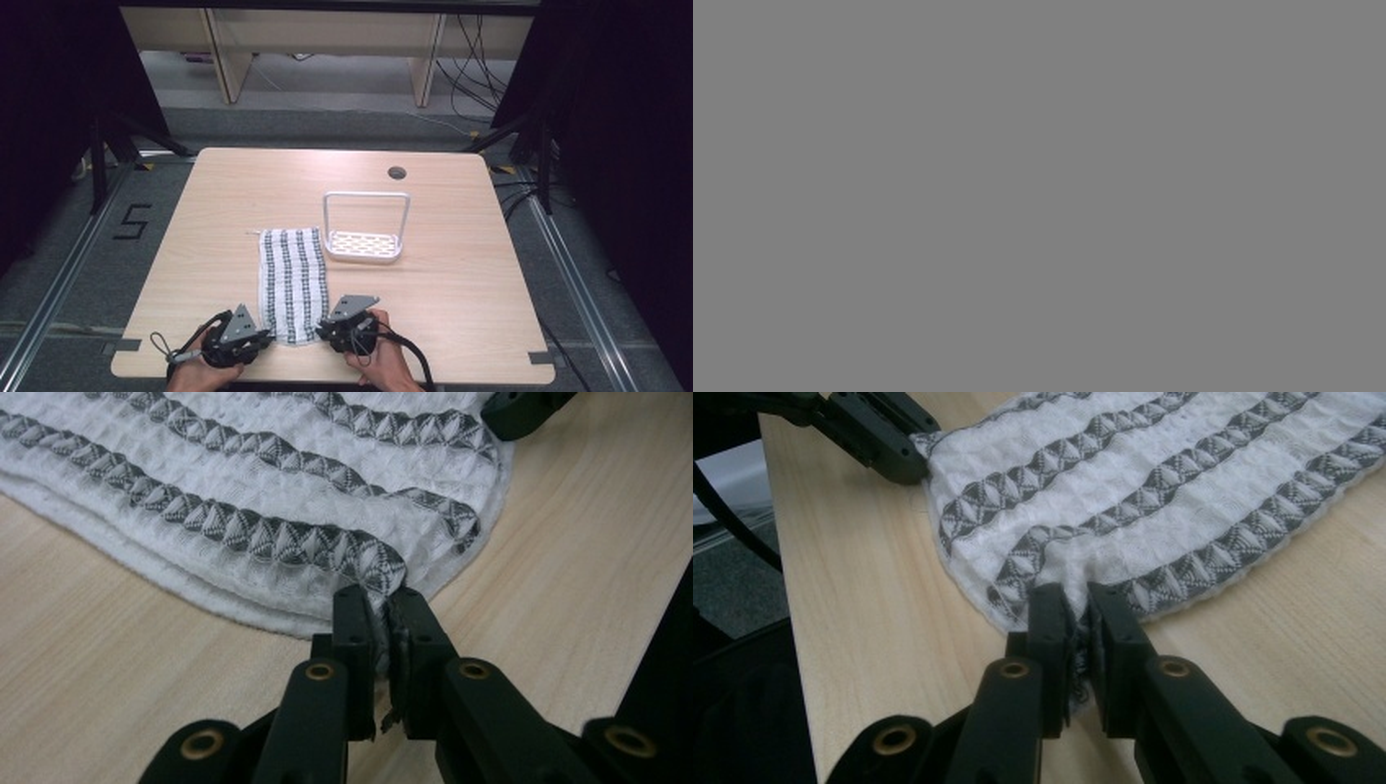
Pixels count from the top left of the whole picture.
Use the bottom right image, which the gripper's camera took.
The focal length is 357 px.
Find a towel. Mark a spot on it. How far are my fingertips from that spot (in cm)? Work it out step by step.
Where the fingertips would meet: pixel (1066, 608), depth ≈ 11.2 cm
Towel: pixel (1150, 482), depth ≈ 12.1 cm
Ahead = object depth - fingertip depth = 12.1 - 11.2 = 0.9 cm
Right of the fingertips ≈ 2.9 cm
Down from the fingertips ≈ -4.2 cm
Straight-line distance = √(ahead² + right² + down²) = √(0.9² + 2.9² + (-4.2)²) = 5.2 cm
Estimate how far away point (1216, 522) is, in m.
0.101
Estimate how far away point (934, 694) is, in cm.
10.9
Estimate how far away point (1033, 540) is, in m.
0.107
